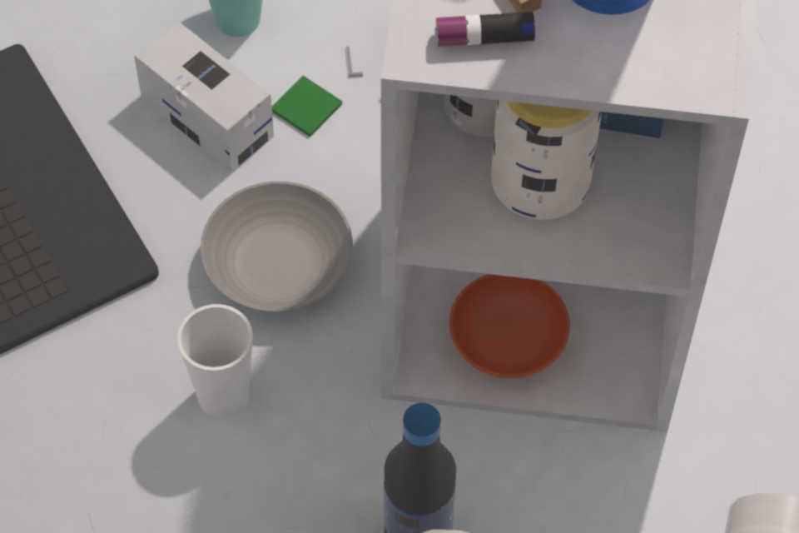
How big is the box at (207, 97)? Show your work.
Real span ≈ 14.7 cm
Endpoints: (145, 47), (264, 143)
Apparent span = sqrt((264 - 145)^2 + (143 - 47)^2) = 153 px
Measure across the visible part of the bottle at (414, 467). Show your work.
Real span ≈ 5.9 cm
Endpoints: (384, 467), (455, 467)
Apparent span = 455 - 384 = 71 px
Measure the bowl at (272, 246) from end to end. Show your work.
Real span ≈ 14.2 cm
Endpoints: (200, 246), (352, 246)
Apparent span = 352 - 200 = 152 px
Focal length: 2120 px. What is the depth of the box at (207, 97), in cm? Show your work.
Depth = focal length * real span / apparent span = 2120 * 14.7 / 153 = 203.7 cm
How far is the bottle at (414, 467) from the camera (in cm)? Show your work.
Depth = focal length * real span / apparent span = 2120 * 5.9 / 71 = 176.2 cm
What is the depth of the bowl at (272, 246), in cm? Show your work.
Depth = focal length * real span / apparent span = 2120 * 14.2 / 152 = 198.1 cm
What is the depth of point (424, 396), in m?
1.93
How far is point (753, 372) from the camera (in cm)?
195.4
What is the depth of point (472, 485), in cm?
189.4
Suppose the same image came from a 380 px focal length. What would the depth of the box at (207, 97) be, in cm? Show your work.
Depth = focal length * real span / apparent span = 380 * 14.7 / 153 = 36.5 cm
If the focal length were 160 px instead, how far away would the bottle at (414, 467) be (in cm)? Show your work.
Depth = focal length * real span / apparent span = 160 * 5.9 / 71 = 13.3 cm
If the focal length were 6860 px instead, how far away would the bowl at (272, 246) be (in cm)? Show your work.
Depth = focal length * real span / apparent span = 6860 * 14.2 / 152 = 640.9 cm
